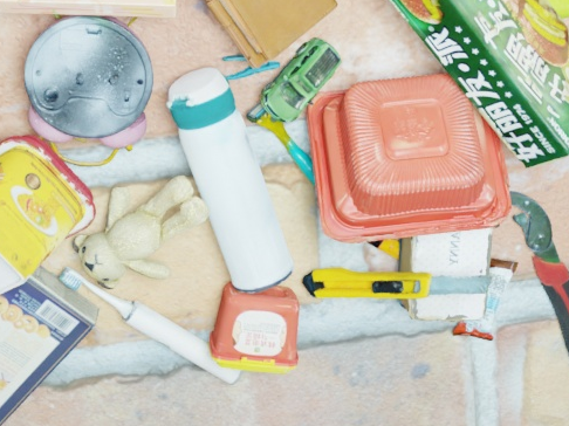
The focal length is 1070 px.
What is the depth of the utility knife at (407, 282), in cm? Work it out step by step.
Edge pixels: (302, 282), (489, 282)
True size across the line of sight ≈ 18.7 cm
Size in pixels = 489 − 302 = 187 px
Depth = focal length × true size ÷ size in pixels = 1070 × 18.7 ÷ 187 = 107.0 cm
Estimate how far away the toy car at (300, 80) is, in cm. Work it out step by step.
Edge pixels: (323, 39), (255, 121)
True size across the line of sight ≈ 10.3 cm
Size in pixels = √((323 − 255)² + (121 − 39)²) = 107 px
Depth = focal length × true size ÷ size in pixels = 1070 × 10.3 ÷ 107 = 103.0 cm
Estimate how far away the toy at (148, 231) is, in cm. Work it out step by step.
Edge pixels: (185, 176), (102, 286)
True size across the line of sight ≈ 13.6 cm
Size in pixels = √((185 − 102)² + (286 − 176)²) = 138 px
Depth = focal length × true size ÷ size in pixels = 1070 × 13.6 ÷ 138 = 105.4 cm
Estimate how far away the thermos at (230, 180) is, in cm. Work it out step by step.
Edge pixels: (189, 72), (267, 289)
True size across the line of sight ≈ 22.8 cm
Size in pixels = √((267 − 189)² + (289 − 72)²) = 231 px
Depth = focal length × true size ÷ size in pixels = 1070 × 22.8 ÷ 231 = 105.6 cm
